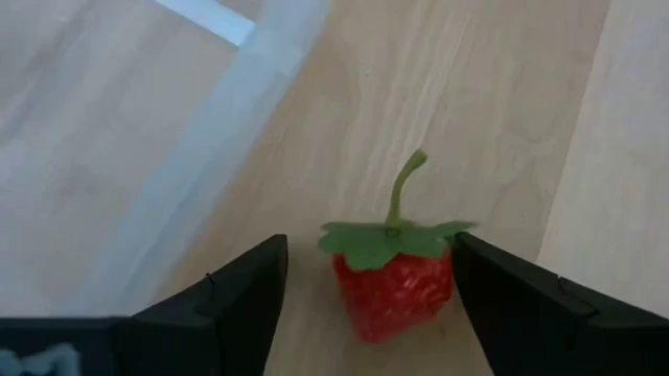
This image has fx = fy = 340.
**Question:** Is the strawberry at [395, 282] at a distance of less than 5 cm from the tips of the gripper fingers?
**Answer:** yes

